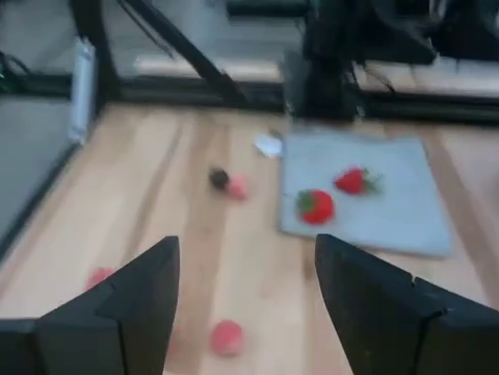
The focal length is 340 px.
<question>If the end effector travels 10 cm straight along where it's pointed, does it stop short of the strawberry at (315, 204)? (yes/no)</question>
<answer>yes</answer>
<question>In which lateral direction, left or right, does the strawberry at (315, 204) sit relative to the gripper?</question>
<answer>right</answer>
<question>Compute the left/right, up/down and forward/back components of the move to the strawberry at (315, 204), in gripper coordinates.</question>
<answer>9.7 cm to the right, 8.9 cm down and 24.2 cm forward</answer>
